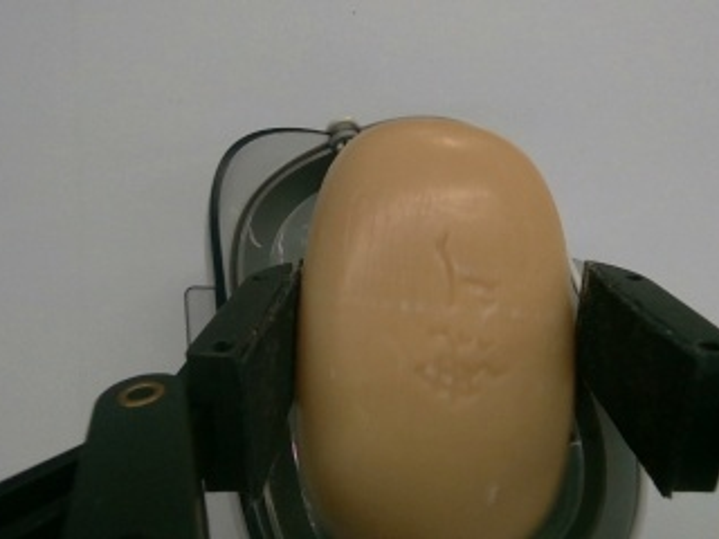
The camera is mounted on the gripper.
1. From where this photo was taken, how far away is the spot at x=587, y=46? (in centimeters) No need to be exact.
23
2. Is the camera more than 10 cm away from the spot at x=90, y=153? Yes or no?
yes
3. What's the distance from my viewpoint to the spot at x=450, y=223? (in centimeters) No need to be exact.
7
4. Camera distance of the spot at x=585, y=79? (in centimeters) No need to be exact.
22
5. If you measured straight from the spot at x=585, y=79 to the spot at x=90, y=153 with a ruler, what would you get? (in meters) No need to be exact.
0.22
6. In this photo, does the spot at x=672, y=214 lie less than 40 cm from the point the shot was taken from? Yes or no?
yes
